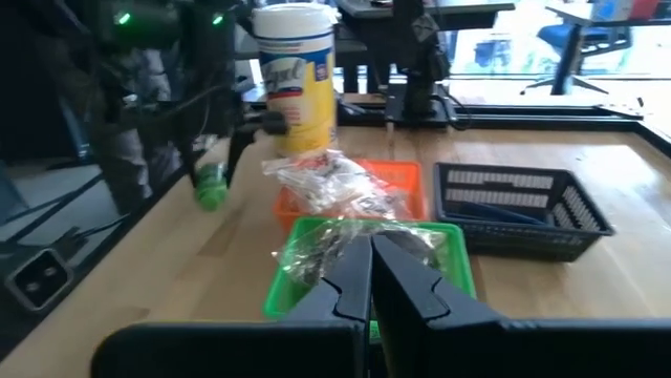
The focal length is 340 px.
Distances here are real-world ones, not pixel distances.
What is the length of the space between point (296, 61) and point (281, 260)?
288 millimetres

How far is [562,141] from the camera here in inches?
22.13

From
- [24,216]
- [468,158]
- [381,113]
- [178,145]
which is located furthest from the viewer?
[24,216]

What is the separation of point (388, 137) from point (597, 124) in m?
0.364

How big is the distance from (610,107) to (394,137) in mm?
406

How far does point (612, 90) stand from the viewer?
115.37 inches

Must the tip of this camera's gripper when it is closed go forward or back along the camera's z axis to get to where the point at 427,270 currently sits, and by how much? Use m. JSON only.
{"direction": "back", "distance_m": 0.031}

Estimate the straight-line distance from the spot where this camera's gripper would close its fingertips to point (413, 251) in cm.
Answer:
19.2

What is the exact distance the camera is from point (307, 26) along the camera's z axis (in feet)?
1.442

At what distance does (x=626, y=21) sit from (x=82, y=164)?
129.25 inches

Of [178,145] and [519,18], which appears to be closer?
[178,145]

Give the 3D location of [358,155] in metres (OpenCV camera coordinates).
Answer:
(0.026, -0.054, 0.548)

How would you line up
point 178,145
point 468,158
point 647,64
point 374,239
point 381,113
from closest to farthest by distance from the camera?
1. point 374,239
2. point 178,145
3. point 468,158
4. point 381,113
5. point 647,64

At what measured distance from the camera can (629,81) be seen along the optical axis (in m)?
3.057

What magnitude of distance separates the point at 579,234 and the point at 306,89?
0.363m

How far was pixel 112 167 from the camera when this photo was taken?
114.9 centimetres

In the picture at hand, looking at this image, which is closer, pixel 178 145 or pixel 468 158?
pixel 178 145

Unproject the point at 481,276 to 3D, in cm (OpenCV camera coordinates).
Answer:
(13.8, 8.6, 33.4)

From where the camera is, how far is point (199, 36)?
0.348m

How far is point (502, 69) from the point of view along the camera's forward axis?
3.178m

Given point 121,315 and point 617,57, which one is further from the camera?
point 617,57

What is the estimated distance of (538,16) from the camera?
2896mm

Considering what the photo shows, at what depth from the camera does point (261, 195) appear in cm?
46.4

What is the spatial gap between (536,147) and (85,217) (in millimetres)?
2001

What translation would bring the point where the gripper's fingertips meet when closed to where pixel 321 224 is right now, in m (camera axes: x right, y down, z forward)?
(-0.029, 0.014, 0.204)

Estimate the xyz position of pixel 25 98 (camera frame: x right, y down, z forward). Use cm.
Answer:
(-192.3, -55.2, 203.9)

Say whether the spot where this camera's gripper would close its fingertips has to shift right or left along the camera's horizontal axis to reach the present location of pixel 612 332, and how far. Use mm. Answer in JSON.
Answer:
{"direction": "right", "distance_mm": 17}
